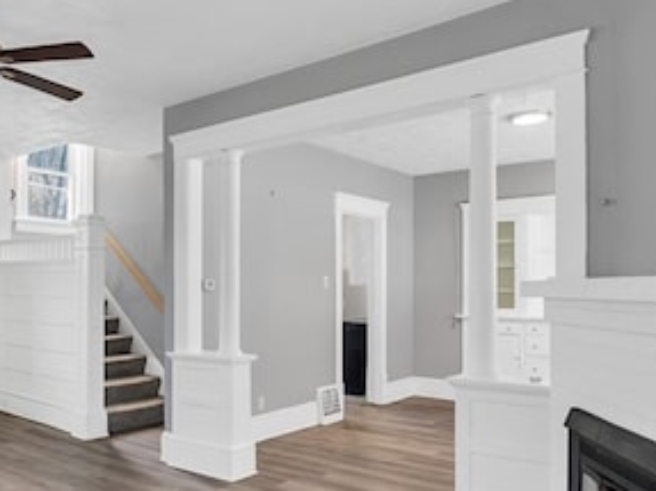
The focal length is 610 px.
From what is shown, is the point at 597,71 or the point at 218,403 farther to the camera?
the point at 218,403

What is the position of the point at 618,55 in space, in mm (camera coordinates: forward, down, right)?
(2797, -763, 1153)

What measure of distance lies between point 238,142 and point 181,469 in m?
2.34

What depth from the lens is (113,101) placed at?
14.5 feet

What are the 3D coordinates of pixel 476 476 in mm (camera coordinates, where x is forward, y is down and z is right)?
(3198, 1188, 728)

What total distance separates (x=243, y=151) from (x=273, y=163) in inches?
45.9

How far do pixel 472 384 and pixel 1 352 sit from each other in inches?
192

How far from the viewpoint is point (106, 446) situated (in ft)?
15.3

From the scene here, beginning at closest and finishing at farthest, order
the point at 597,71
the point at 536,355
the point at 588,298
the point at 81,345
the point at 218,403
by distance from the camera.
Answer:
the point at 588,298, the point at 597,71, the point at 218,403, the point at 81,345, the point at 536,355

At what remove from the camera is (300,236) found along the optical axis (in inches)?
226

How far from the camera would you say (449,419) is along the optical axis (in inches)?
239

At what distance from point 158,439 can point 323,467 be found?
4.98ft

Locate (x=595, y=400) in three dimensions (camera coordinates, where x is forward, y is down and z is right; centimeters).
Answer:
(239, 58, 95)

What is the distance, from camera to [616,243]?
9.04 feet

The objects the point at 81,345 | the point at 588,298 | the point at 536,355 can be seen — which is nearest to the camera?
the point at 588,298

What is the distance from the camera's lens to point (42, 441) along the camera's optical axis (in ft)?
15.4

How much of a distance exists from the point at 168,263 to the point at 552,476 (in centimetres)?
292

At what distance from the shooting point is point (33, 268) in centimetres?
551

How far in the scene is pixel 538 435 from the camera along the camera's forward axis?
311 cm

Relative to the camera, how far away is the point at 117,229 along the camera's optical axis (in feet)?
23.3

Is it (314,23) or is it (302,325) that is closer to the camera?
(314,23)

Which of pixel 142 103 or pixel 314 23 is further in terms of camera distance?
pixel 142 103

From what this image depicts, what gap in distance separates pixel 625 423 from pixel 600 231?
36.5 inches
